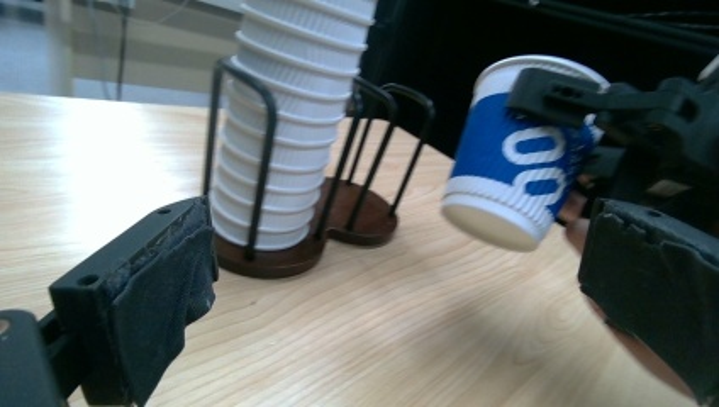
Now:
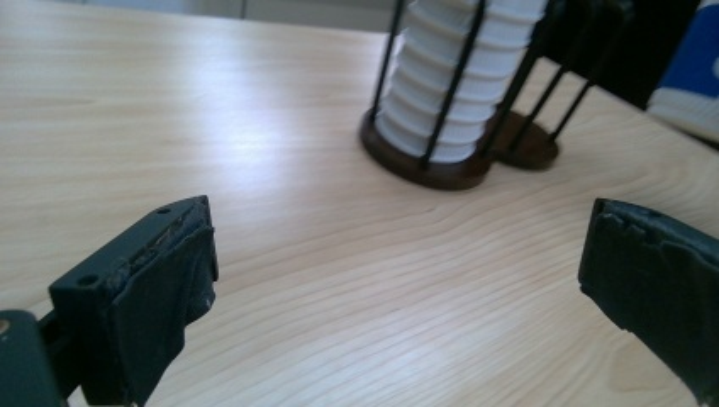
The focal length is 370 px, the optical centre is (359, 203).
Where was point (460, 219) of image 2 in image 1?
[283, 309]
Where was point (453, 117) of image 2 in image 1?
[268, 208]
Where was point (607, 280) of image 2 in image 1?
on the gripper
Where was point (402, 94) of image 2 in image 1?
[222, 187]
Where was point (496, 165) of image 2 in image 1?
[330, 244]
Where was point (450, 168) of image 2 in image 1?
[277, 255]
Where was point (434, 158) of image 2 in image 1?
[259, 247]
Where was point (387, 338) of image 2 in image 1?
out of view
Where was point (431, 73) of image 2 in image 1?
[242, 168]
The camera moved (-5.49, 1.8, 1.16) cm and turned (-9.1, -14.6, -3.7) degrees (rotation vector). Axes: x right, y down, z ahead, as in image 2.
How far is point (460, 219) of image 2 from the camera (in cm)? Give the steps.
Match in image 1: (283, 309)
Lens distortion: small
With the camera's turn undone = (283, 309) rotated by (9.1, 14.6, 3.7) degrees = (375, 244)
Parallax in x = 375 − 460 = -85 px
Pixels from centre = 375 − 359 = 16 px
Depth = (focal length × move right − pixels from centre × move ahead) / parallax = (370 × (-5.49) − 16 × 1.16) / (-85) = (-2031.3 − 18.56) / (-85) = -2049.86 / (-85) = 24.1 cm
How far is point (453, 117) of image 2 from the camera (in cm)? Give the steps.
Match in image 1: (268, 208)
Lens distortion: small
With the camera's turn undone = (268, 208) rotated by (9.1, 14.6, 3.7) degrees = (365, 147)
Parallax in x = 365 − 453 = -88 px
Pixels from centre = 365 − 359 = 6 px
Depth = (focal length × move right − pixels from centre × move ahead) / parallax = (370 × (-5.49) − 6 × 1.16) / (-88) = (-2031.3 − 6.96) / (-88) = -2038.26 / (-88) = 23.2 cm
